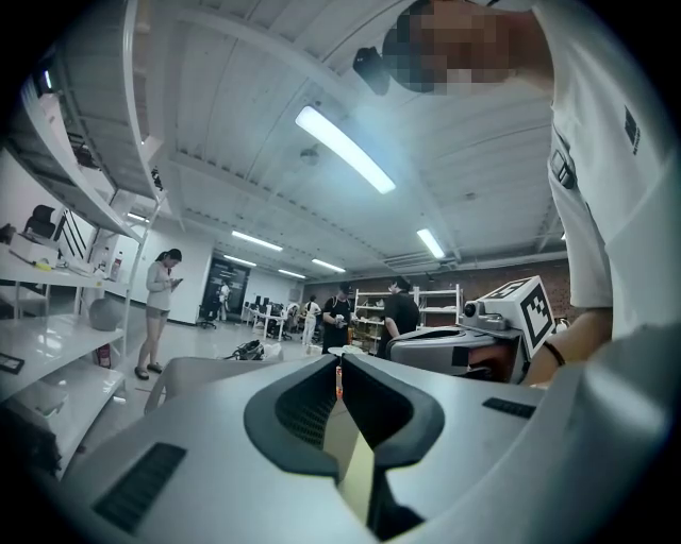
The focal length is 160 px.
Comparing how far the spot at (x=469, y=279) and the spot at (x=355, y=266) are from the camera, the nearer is the spot at (x=469, y=279).
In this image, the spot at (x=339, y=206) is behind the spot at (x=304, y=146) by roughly 1.10 meters.
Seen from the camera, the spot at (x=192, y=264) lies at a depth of 3.85 meters.
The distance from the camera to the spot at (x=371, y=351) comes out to 4.39 meters.
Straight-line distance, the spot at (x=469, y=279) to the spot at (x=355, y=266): 3.25 meters.
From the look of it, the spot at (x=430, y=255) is 3.79 meters from the camera.
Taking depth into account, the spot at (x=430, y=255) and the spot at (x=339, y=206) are 2.66 meters apart.
